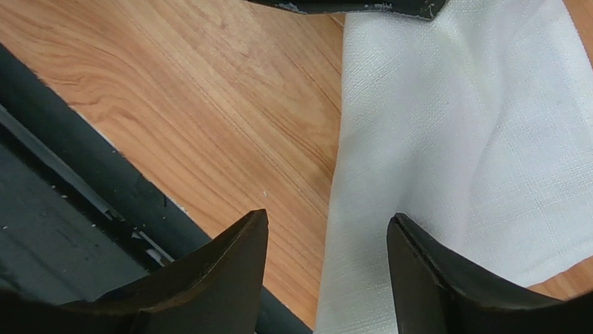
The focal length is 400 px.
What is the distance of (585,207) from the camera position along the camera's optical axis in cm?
17.8

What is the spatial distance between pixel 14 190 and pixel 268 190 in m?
0.13

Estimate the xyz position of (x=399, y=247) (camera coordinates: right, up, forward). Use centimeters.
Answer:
(3.1, -2.4, 11.7)

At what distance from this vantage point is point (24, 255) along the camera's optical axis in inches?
8.75

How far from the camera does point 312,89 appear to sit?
7.10 inches

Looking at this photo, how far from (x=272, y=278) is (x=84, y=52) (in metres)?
0.14

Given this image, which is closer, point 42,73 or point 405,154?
point 405,154

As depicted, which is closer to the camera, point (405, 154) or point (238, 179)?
point (405, 154)

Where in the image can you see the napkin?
(484, 141)

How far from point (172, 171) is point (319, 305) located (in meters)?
0.10

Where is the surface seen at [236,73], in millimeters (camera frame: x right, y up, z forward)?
(-26, 42, 183)

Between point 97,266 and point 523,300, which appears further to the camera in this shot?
point 97,266

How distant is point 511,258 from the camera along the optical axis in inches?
7.47

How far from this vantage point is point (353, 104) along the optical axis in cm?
17.4

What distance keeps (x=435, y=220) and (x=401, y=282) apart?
68mm

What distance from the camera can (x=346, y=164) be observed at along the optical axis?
18.0cm

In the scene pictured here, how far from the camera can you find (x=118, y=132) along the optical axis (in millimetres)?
199

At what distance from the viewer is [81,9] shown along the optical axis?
0.606 feet
